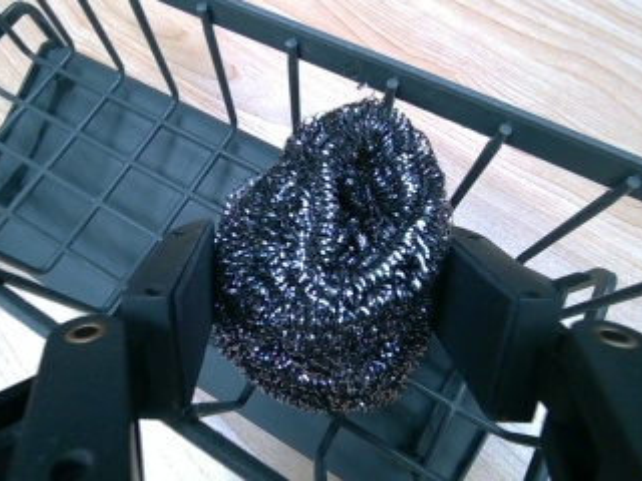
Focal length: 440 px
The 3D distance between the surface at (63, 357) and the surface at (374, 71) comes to 77 mm.
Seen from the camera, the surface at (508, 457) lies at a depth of 167 mm.
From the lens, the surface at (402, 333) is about 86 mm away.
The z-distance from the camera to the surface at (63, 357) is 58 mm.
